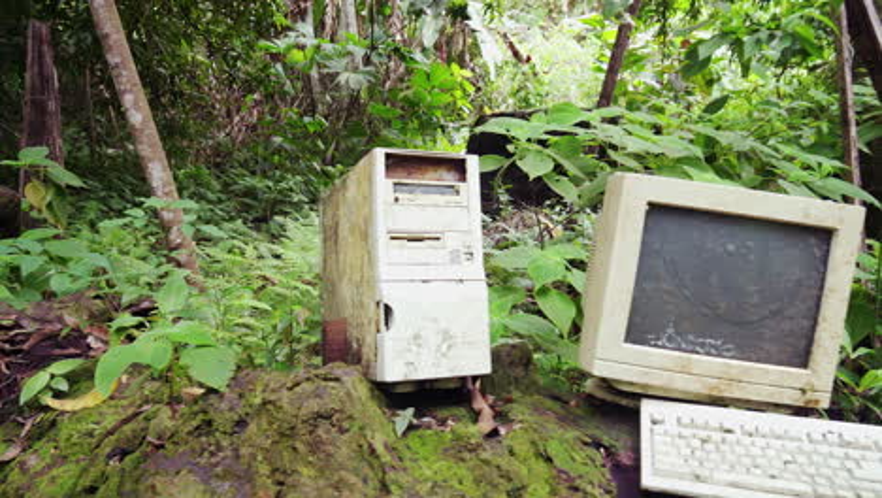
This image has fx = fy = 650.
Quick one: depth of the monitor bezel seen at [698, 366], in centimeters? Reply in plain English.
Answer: 95.0 centimeters.
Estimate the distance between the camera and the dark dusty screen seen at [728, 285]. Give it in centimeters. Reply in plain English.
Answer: Around 96.9 centimeters.
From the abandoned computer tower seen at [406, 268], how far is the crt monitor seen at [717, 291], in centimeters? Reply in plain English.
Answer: The distance is about 46.5 centimeters.
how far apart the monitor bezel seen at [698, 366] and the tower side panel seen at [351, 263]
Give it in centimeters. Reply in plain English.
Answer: Around 53.9 centimeters, point to point.
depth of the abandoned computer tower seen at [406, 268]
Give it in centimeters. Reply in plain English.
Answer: The depth is 88.9 centimeters.
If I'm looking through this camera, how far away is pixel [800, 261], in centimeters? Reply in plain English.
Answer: Around 96.5 centimeters.
